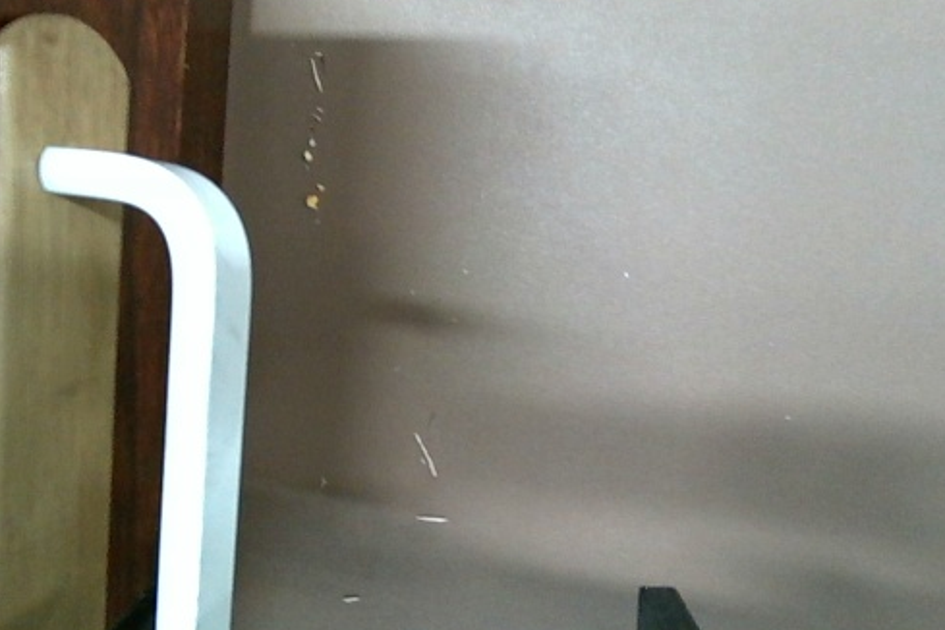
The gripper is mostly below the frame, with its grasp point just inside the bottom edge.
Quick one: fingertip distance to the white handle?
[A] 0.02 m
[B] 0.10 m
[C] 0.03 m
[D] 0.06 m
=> [B] 0.10 m
